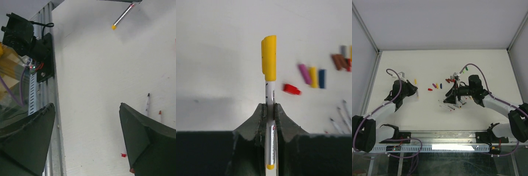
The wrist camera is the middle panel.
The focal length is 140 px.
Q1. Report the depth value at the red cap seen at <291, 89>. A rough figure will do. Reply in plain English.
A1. 24 centimeters, roughly.

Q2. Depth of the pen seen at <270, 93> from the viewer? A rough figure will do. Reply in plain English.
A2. The depth is 14 centimeters.

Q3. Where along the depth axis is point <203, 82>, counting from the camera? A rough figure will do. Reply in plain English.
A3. Around 19 centimeters.

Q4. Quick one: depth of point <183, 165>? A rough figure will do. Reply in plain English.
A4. That's 3 centimeters.

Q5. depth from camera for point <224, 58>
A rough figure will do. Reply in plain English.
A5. Around 20 centimeters.

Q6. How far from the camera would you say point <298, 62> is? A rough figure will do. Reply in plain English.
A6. Around 27 centimeters.

